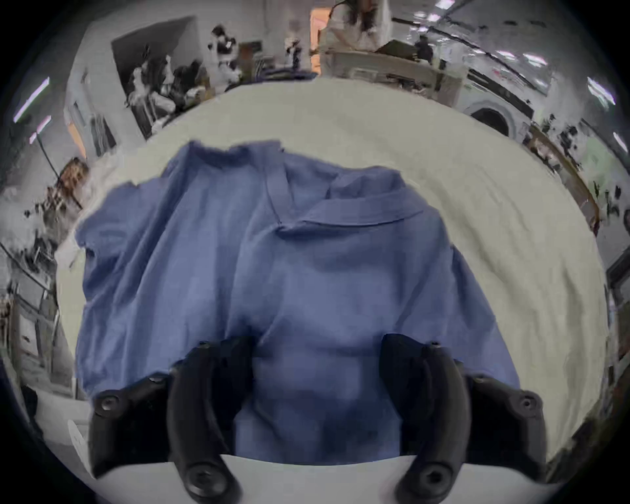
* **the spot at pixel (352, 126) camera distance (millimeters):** 207
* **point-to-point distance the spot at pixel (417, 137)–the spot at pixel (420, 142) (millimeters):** 18
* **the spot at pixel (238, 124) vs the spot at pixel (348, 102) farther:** spot at pixel (348, 102)
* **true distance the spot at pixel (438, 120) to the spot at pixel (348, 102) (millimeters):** 197
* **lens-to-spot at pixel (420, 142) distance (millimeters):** 195
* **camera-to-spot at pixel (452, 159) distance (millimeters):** 182
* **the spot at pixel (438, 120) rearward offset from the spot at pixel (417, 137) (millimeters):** 69
